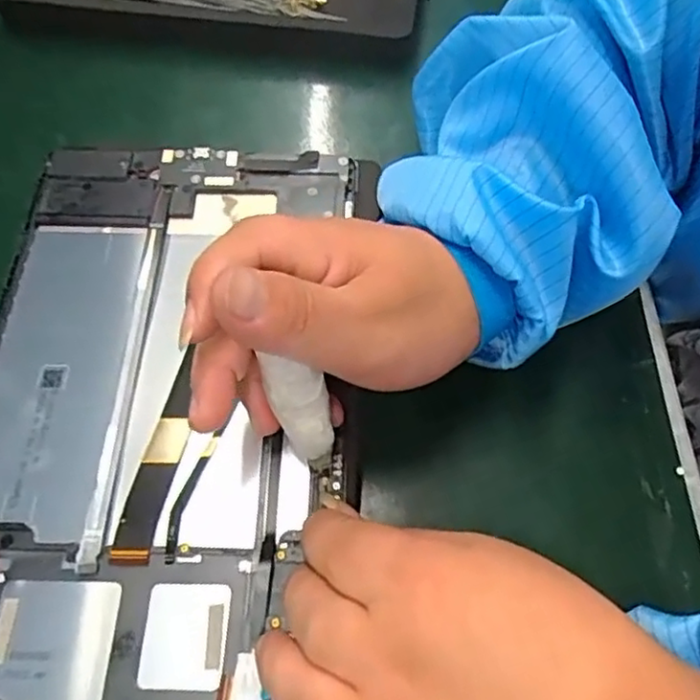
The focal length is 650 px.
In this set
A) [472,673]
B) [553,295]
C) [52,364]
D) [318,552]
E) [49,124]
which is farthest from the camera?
[49,124]

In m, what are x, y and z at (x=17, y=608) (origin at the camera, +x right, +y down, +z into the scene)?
(-0.115, 0.089, 0.238)

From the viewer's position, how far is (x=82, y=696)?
226 mm

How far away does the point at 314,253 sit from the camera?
7.83 inches

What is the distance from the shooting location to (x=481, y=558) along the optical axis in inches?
7.53

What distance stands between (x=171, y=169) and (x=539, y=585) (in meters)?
0.24

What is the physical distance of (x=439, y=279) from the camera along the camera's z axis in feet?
0.71

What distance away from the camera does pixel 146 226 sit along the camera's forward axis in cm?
30.2

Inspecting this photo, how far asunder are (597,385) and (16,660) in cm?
24.6

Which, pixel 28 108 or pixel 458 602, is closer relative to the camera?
pixel 458 602

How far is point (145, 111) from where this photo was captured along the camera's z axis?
1.242 ft

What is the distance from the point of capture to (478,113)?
0.792ft

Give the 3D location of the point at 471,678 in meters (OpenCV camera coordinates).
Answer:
(0.031, 0.083, 0.172)

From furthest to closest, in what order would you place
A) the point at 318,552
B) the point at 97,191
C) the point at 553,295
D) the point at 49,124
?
the point at 49,124, the point at 97,191, the point at 553,295, the point at 318,552

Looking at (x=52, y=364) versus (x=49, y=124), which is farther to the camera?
(x=49, y=124)

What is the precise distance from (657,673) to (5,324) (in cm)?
26.8

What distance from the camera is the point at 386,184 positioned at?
0.26 meters

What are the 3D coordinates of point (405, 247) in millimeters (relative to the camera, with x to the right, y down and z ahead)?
(18, -33, 209)

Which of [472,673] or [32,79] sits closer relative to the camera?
[472,673]

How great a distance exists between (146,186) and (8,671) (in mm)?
201

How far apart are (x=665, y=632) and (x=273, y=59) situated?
1.130 ft

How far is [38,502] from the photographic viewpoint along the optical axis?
0.825 feet

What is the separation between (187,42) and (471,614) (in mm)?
346
